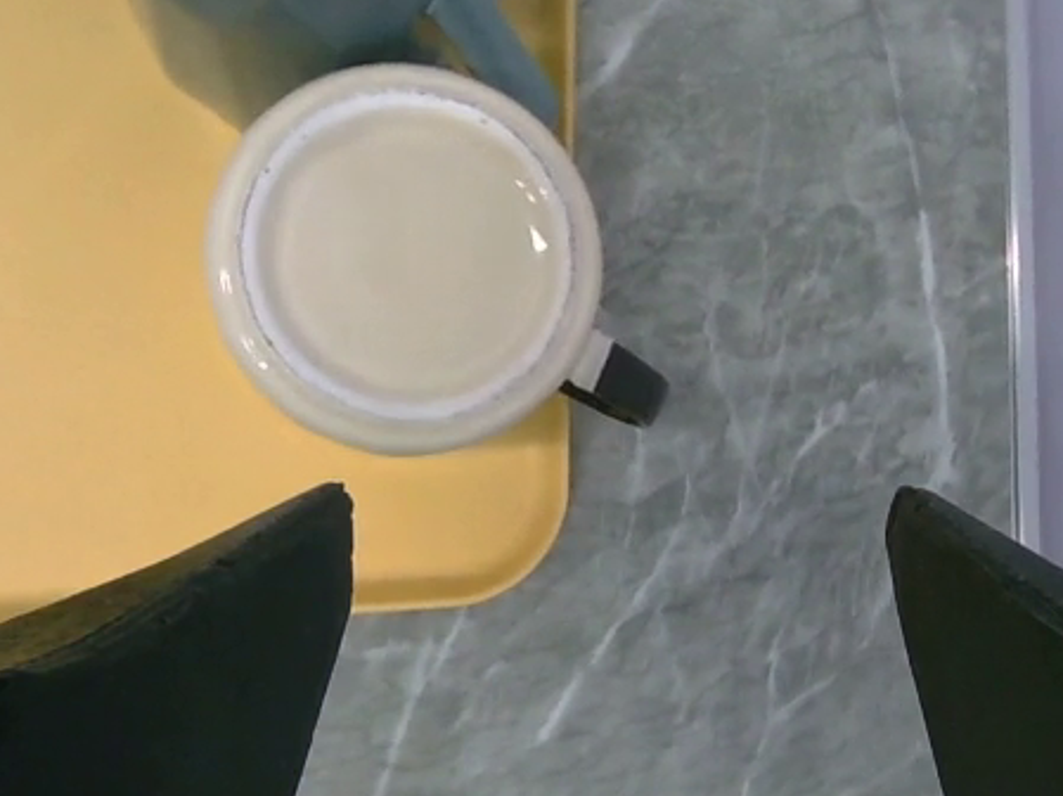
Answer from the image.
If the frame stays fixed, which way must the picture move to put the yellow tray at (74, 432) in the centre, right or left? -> right
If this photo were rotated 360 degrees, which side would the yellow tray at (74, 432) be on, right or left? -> left
